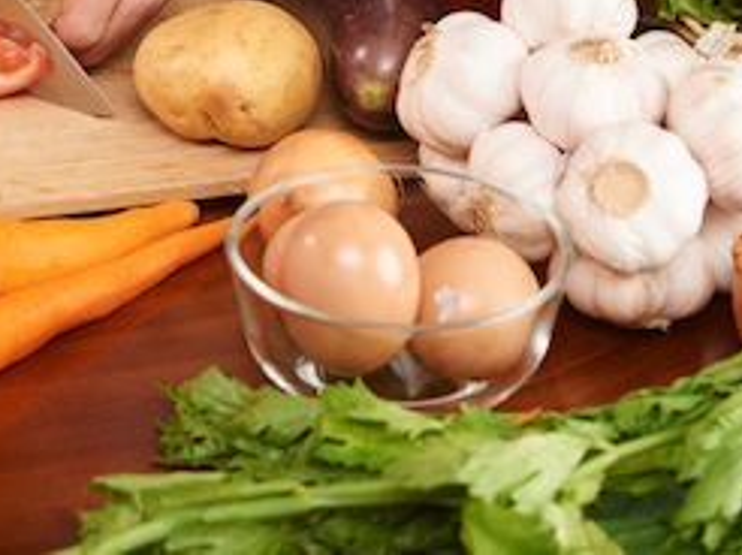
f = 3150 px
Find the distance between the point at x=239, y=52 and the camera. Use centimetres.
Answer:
140 centimetres.
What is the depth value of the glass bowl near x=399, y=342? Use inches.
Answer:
47 inches.
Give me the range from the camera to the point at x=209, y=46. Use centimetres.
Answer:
140 centimetres.
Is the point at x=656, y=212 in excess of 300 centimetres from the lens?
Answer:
No.
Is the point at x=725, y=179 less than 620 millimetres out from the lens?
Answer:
No.
